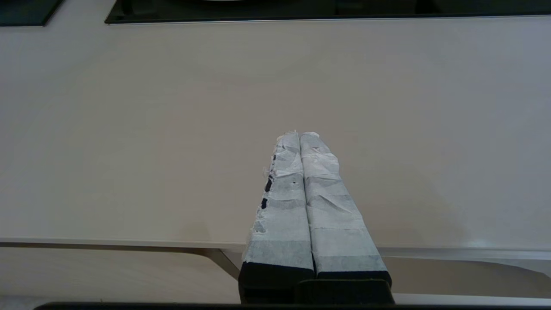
Operator: Which sits closer to the camera, point (141, 34) or the counter @ (129, 129), in this frame?
Robot: Checking point (141, 34) against the counter @ (129, 129), the one with less depth is the counter @ (129, 129).
Operator: Of the two, point (504, 174) and point (470, 100), which one is farther back?
Robot: Of the two, point (504, 174) and point (470, 100), the farther is point (470, 100).
Operator: Compare the depth of point (136, 108) and point (29, 19). Which is farther?
Robot: Of point (136, 108) and point (29, 19), the one farther from the camera is point (29, 19).
Operator: What's the camera's distance to point (157, 174)? No need to be exact.
Robot: The camera's distance to point (157, 174) comes out to 25 centimetres.
Operator: Estimate the distance from the camera to point (389, 146). No need to be exact.
Robot: From the viewpoint of this photo, point (389, 146) is 26 centimetres away.
Operator: What is the direct line distance between point (141, 34) and point (136, 108)? No need to be exact.
Robot: Point (136, 108) lies at a distance from point (141, 34) of about 13 centimetres.
Operator: dist point (504, 174) to the counter @ (129, 129)? No need to be exact.
Robot: Between point (504, 174) and the counter @ (129, 129), the distance is 35 centimetres.
